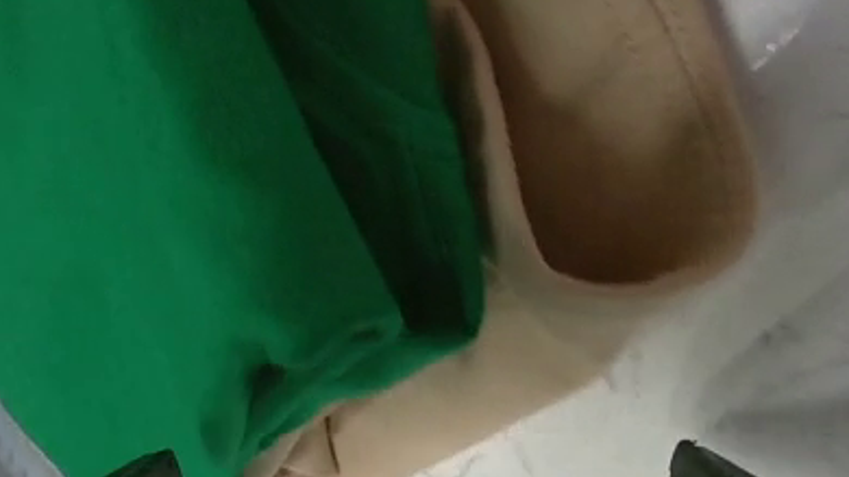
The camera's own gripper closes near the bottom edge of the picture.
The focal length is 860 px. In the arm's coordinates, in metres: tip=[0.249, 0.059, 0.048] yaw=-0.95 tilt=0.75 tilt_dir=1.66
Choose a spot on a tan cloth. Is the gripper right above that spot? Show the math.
Tan cloth: at (584, 68)
Spot straight below the gripper: (494, 417)
Offset right in the picture ≈ 0.011 m
Offset up in the picture ≈ 0.065 m
Picture right, in the arm's axes = (cos(yaw), sin(yaw)) = (cos(-0.95), sin(-0.95)) = (0.582, -0.813)
Picture up, in the arm's axes = (-sin(yaw), cos(yaw)) = (0.813, 0.582)
Move = offset right × picture right + offset up × picture up = 0.011 × (0.582, -0.813) + 0.065 × (0.813, 0.582) = (0.059, 0.029) m
New position = tip + move = (0.249, 0.059) + (0.059, 0.029) = (0.308, 0.088) m
Length of the move = √(0.059² + 0.029²) = 0.066 m
Lined up (within 0.02 m)? 0.066 ≥ 0.02, so no
